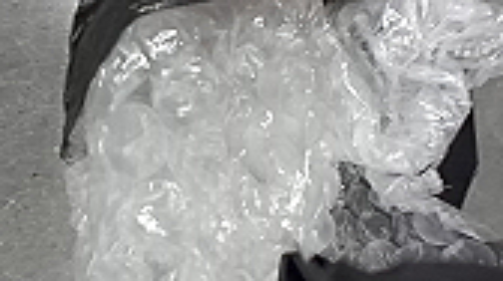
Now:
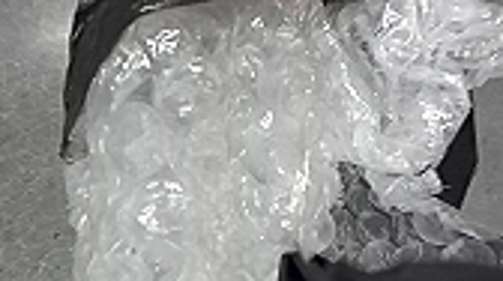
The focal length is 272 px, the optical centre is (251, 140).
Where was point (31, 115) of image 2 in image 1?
[45, 51]
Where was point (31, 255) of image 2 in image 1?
[3, 190]
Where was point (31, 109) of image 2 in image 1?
[47, 45]
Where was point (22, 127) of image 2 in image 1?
[33, 60]
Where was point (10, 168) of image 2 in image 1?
[8, 97]
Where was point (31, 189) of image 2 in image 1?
[23, 124]
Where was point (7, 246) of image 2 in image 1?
out of view
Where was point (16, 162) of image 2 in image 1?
[16, 93]
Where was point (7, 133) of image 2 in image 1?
[16, 61]
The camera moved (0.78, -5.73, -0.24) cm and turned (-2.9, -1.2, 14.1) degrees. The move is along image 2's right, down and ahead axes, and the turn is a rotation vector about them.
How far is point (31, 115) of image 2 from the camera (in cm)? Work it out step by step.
Same point in image 1: (45, 51)
Lens distortion: small
With the camera's turn undone = (45, 51) rotated by (2.9, 1.2, -14.1) degrees = (34, 90)
Disparity in y = 90 - 115 = -25 px
Pixels from centre = 90 - 140 = -50 px
Depth = (focal length * move down - pixels from centre * move ahead) / disparity = (272 * (-5.73) - (-50) * (-0.24)) / (-25) = (-1558.56 - 12) / (-25) = -1570.56 / (-25) = 62.8 cm
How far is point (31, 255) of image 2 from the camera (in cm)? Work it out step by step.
Same point in image 1: (3, 190)
Lens distortion: small
With the camera's turn undone = (3, 190) rotated by (2.9, 1.2, -14.1) degrees = (34, 231)
Disparity in y = 231 - 255 = -24 px
Pixels from centre = 231 - 140 = 91 px
Depth = (focal length * move down - pixels from centre * move ahead) / disparity = (272 * (-5.73) - 91 * (-0.24)) / (-24) = (-1558.56 - (-21.84)) / (-24) = -1536.72 / (-24) = 64.0 cm
